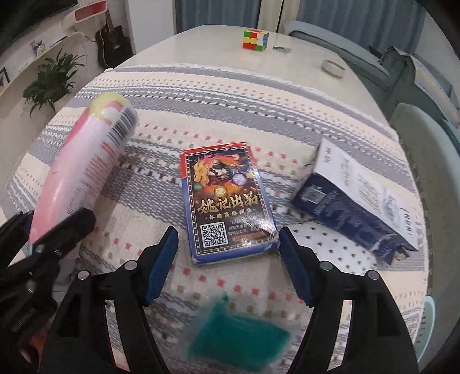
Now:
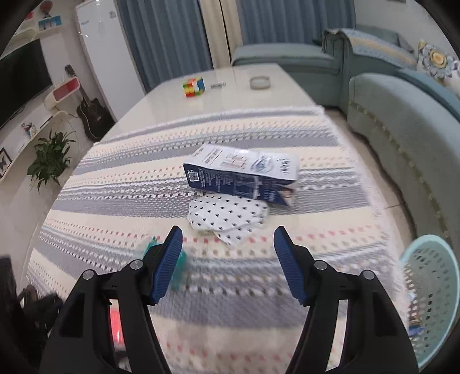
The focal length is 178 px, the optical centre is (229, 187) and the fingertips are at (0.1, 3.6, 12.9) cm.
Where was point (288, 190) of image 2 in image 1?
[404, 255]
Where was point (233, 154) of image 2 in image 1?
[363, 178]
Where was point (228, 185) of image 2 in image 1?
[354, 226]
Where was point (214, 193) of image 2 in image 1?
[327, 227]
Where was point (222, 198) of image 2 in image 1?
[339, 241]
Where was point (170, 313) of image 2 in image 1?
out of view
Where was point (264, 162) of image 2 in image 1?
[391, 206]
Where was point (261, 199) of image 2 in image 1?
[375, 252]
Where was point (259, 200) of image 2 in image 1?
[371, 253]
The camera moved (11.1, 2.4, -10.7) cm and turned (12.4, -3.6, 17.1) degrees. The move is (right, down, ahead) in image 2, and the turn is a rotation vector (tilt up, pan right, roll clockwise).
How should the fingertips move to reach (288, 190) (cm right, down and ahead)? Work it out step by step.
Same point in image 1: (404, 255)
Lens distortion: too large to triangulate
Depth by eye ~ 17.4 cm
Right of the camera ~ 6.0 cm
Down from the camera ~ 0.4 cm
Offset = (right, down, depth) - fingertips = (6.0, 0.4, 17.4) - (0.1, 3.6, 12.9) = (5.9, -3.2, 4.5) cm
If I closed now, would that point be between the fingertips? no
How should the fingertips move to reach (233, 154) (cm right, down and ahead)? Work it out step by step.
Same point in image 1: (363, 178)
Lens distortion: too large to triangulate
Depth by eye ~ 21.4 cm
Right of the camera = (x - centre x) * depth / focal length = (233 - 229) * 21.4 / 178 = 0.5 cm
Down from the camera = (y - centre y) * depth / focal length = (154 - 187) * 21.4 / 178 = -4.0 cm
Offset = (right, down, depth) - fingertips = (0.5, -4.0, 21.4) - (0.1, 3.6, 12.9) = (0.4, -7.6, 8.5) cm
If I closed now, would that point be between the fingertips? no
